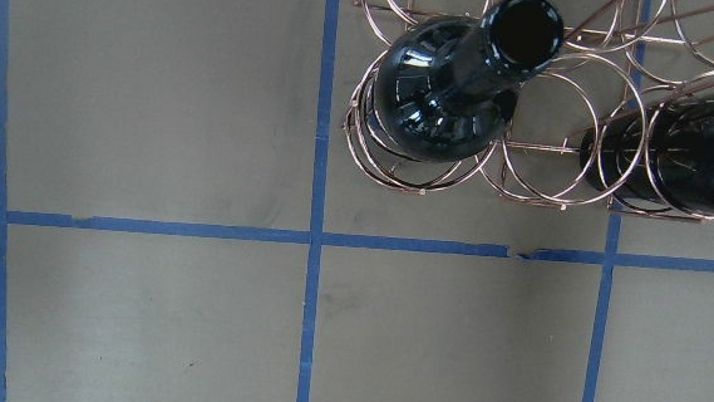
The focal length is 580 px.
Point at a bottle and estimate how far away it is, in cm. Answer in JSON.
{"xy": [451, 78], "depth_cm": 24.6}
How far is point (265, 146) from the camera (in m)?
0.45
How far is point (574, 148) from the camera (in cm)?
44.6
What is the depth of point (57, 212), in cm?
44.9
